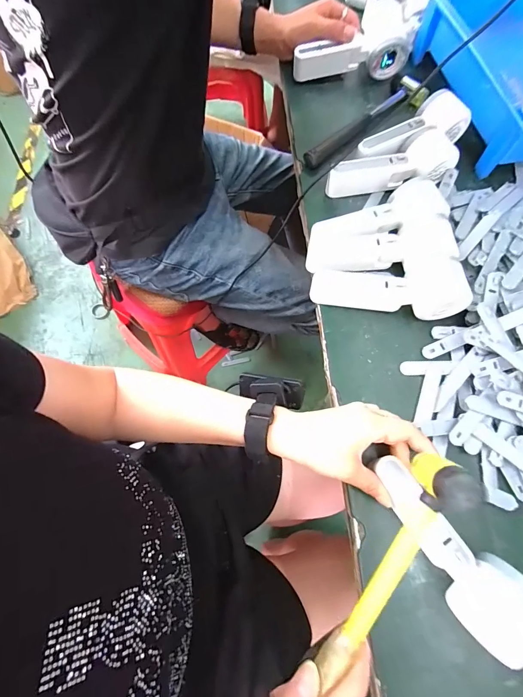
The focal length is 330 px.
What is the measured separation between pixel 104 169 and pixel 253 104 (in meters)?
1.11

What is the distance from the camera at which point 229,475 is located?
0.46m

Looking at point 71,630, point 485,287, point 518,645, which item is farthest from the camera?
point 485,287

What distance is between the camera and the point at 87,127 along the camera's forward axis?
40.5 cm

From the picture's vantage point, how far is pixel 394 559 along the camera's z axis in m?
0.21

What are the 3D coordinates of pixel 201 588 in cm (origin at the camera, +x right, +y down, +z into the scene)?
(-7.5, 29.8, 41.4)

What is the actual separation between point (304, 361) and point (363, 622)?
0.96 metres

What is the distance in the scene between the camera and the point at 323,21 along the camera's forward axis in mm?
493

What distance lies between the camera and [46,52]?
322 mm

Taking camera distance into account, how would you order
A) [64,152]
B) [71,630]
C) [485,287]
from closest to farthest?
[71,630] → [485,287] → [64,152]

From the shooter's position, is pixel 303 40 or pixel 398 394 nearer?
pixel 398 394

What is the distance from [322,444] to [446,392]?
16.4cm

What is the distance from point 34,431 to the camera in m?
0.22

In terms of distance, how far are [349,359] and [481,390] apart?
0.449ft

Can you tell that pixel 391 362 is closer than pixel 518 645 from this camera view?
No

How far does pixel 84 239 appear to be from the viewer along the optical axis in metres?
0.58

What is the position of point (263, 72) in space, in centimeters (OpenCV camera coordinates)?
(0.7, -87.5, 105.7)

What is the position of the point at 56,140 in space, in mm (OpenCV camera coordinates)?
(-270, -274, 441)

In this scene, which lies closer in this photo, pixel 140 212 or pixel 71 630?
pixel 71 630

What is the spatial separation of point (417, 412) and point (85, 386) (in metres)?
0.34

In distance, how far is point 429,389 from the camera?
14.14 inches

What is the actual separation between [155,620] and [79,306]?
1.20m

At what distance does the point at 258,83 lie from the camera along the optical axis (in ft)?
3.81
